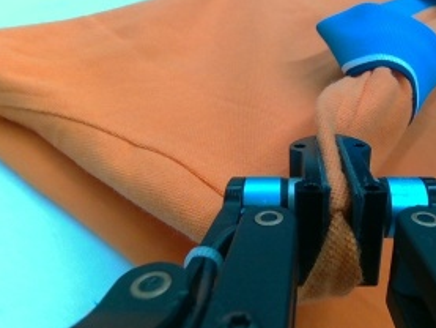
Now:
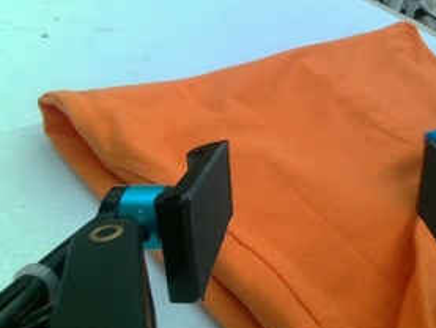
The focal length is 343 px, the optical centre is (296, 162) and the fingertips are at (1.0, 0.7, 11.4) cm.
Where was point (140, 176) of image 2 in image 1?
[21, 108]
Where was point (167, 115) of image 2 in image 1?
[69, 49]
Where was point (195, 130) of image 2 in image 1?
[99, 57]
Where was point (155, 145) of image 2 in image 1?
[40, 76]
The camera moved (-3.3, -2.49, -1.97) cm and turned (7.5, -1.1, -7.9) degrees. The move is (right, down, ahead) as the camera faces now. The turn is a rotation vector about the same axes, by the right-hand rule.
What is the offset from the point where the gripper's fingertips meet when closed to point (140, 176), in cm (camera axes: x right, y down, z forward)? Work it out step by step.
In image 1: (21, 108)
Lens distortion: small
With the camera's turn undone = (21, 108) rotated by (-7.5, 1.1, 7.9) degrees = (43, 118)
Disparity in x = 43 - 140 = -97 px
Pixels from centre = 43 - 296 = -253 px
Depth = (focal length · move right - pixels from centre · move ahead) / disparity = (343 · (-3.3) - (-253) · (-1.97)) / (-97) = (-1131.9 - 498.41) / (-97) = -1630.31 / (-97) = 16.8 cm
Right of the camera = (x - centre x) · depth / focal length = (140 - 296) · 16.8 / 343 = -7.6 cm
Down from the camera = (y - centre y) · depth / focal length = (176 - 162) · 16.8 / 343 = 0.7 cm
From the fingertips = (right, down, depth) - fingertips = (-7.6, 0.7, 16.8) - (1.0, 0.7, 11.4) = (-8.6, 0.0, 5.4) cm
Would the fingertips close on that exact spot? no
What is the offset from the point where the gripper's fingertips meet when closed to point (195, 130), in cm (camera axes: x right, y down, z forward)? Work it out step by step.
In image 1: (99, 57)
Lens distortion: small
With the camera's turn undone = (99, 57) rotated by (-7.5, 1.1, 7.9) degrees = (127, 81)
Disparity in x = 127 - 195 = -68 px
Pixels from centre = 127 - 296 = -169 px
Depth = (focal length · move right - pixels from centre · move ahead) / disparity = (343 · (-3.3) - (-169) · (-1.97)) / (-68) = (-1131.9 - 332.93) / (-68) = -1464.83 / (-68) = 21.5 cm
Right of the camera = (x - centre x) · depth / focal length = (195 - 296) · 21.5 / 343 = -6.3 cm
Down from the camera = (y - centre y) · depth / focal length = (130 - 162) · 21.5 / 343 = -2.0 cm
From the fingertips = (right, down, depth) - fingertips = (-6.3, -2.0, 21.5) - (1.0, 0.7, 11.4) = (-7.3, -2.7, 10.1) cm
Would the fingertips close on that exact spot? no
